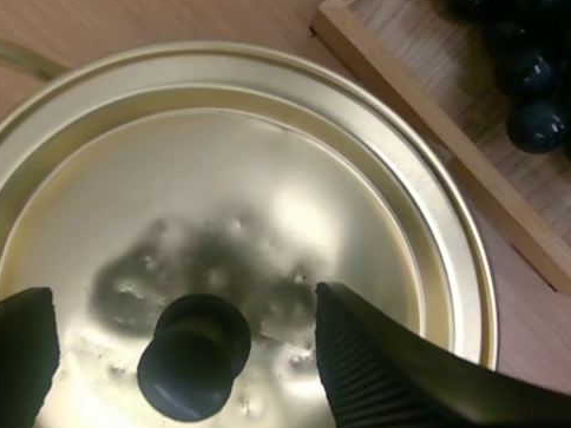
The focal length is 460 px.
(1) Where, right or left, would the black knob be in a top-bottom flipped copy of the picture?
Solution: left
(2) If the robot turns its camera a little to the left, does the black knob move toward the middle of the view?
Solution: yes
